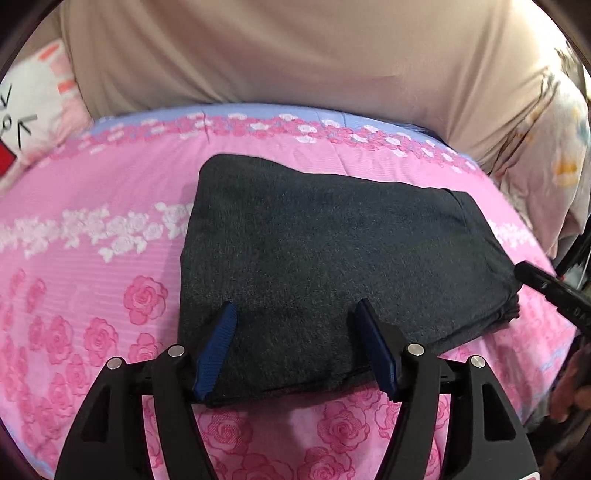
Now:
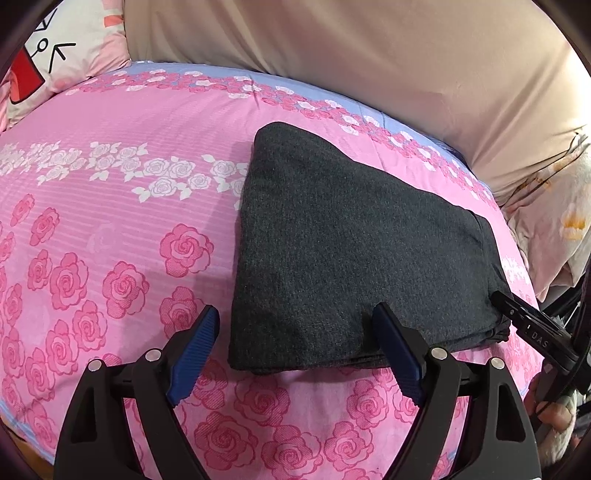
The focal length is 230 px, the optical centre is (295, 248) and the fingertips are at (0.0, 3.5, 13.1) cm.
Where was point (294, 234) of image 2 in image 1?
[232, 270]
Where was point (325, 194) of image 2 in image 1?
[264, 218]
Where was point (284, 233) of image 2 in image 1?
[221, 272]
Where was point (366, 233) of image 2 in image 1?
[308, 248]
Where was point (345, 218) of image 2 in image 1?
[285, 237]
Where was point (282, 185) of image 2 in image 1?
[217, 222]
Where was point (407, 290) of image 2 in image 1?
[370, 294]
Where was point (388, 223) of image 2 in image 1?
[338, 229]
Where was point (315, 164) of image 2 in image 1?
[251, 189]
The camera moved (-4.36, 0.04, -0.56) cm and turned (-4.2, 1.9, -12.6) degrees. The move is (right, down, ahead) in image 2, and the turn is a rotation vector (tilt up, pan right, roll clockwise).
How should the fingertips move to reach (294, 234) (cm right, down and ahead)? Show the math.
Same point in image 1: (232, 270)
Lens distortion: small
Corrected for the turn = (232, 270) rotated by (4.2, -1.9, 12.6) degrees = (222, 238)
Shift in x = 222 - 294 = -72 px
Pixels from centre = 222 - 295 = -73 px
Depth = (focal length · move right - pixels from centre · move ahead) / shift = (230 · (-4.36) - (-73) · (-0.56)) / (-72) = (-1002.8 - 40.88) / (-72) = -1043.68 / (-72) = 14.5 cm
Right of the camera = (x - centre x) · depth / focal length = (294 - 295) · 14.5 / 230 = -0.1 cm
Down from the camera = (y - centre y) · depth / focal length = (234 - 248) · 14.5 / 230 = -0.9 cm
From the fingertips = (right, down, depth) - fingertips = (-0.1, -0.9, 14.5) - (0.0, 3.5, 13.1) = (-0.1, -4.4, 1.4) cm
Between the fingers? no
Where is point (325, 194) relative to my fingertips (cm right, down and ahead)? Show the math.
Same point in image 1: (264, 218)
Lens distortion: small
Corrected for the turn = (264, 218) rotated by (4.2, -1.9, 12.6) degrees = (265, 194)
Shift in x = 265 - 325 = -60 px
Pixels from centre = 265 - 295 = -30 px
Depth = (focal length · move right - pixels from centre · move ahead) / shift = (230 · (-4.36) - (-30) · (-0.56)) / (-60) = (-1002.8 - 16.8) / (-60) = -1019.6 / (-60) = 17.0 cm
Right of the camera = (x - centre x) · depth / focal length = (325 - 295) · 17.0 / 230 = 2.2 cm
Down from the camera = (y - centre y) · depth / focal length = (194 - 248) · 17.0 / 230 = -4.0 cm
From the fingertips = (right, down, depth) - fingertips = (2.2, -4.0, 17.0) - (0.0, 3.5, 13.1) = (2.2, -7.5, 3.9) cm
Between the fingers? no
